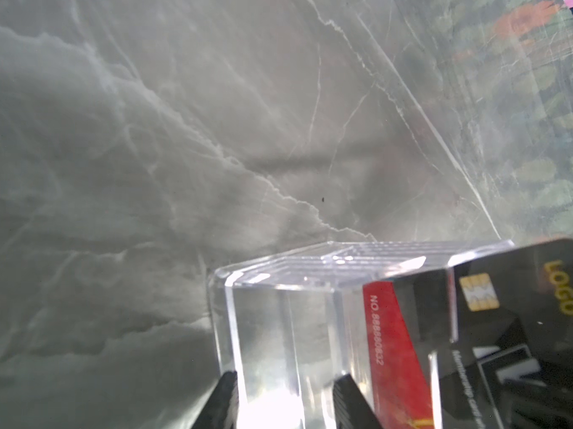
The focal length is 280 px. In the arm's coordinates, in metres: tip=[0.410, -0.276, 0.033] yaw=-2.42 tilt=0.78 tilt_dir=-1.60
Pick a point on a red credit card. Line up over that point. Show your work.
Red credit card: pixel (389, 343)
Where the gripper would land: (256, 367)
Offset right in the picture ≈ 0.043 m
Offset up in the picture ≈ 0.008 m
Picture right, in the arm's axes = (cos(yaw), sin(yaw)) = (cos(-2.42), sin(-2.42)) = (-0.751, -0.661)
Picture up, in the arm's axes = (-sin(yaw), cos(yaw)) = (0.661, -0.751)
Move = offset right × picture right + offset up × picture up = 0.043 × (-0.751, -0.661) + 0.008 × (0.661, -0.751) = (-0.027, -0.034) m
Goal = tip + move = (0.410, -0.276) + (-0.027, -0.034) = (0.383, -0.310) m
Length of the move = √((-0.027)² + (-0.034)²) = 0.043 m
Lined up before moving (within 0.02 m)? 0.043 ≥ 0.02, so no
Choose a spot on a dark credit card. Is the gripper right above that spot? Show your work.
Dark credit card: pixel (533, 321)
Where the gripper would land: (256, 367)
Offset right in the picture ≈ 0.051 m
Offset up in the picture ≈ 0.023 m
Picture right, in the arm's axes = (cos(yaw), sin(yaw)) = (cos(-2.42), sin(-2.42)) = (-0.751, -0.661)
Picture up, in the arm's axes = (-sin(yaw), cos(yaw)) = (0.661, -0.751)
Move = offset right × picture right + offset up × picture up = 0.051 × (-0.751, -0.661) + 0.023 × (0.661, -0.751) = (-0.023, -0.051) m
Goal = tip + move = (0.410, -0.276) + (-0.023, -0.051) = (0.387, -0.327) m
Length of the move = √((-0.023)² + (-0.051)²) = 0.056 m
Lined up (within 0.02 m)? 0.056 ≥ 0.02, so no
